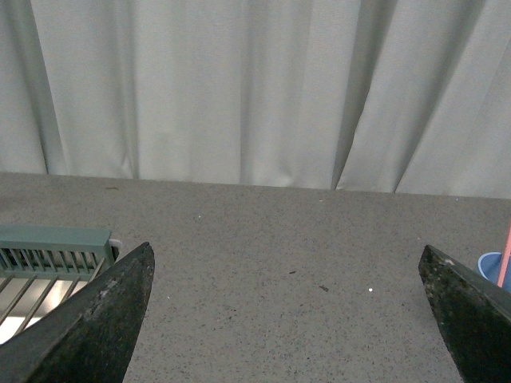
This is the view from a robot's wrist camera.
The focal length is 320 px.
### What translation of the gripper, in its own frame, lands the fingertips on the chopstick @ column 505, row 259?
right: 26.1 cm, down: 16.4 cm, forward: 18.2 cm

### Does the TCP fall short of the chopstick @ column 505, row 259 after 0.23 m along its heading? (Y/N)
N

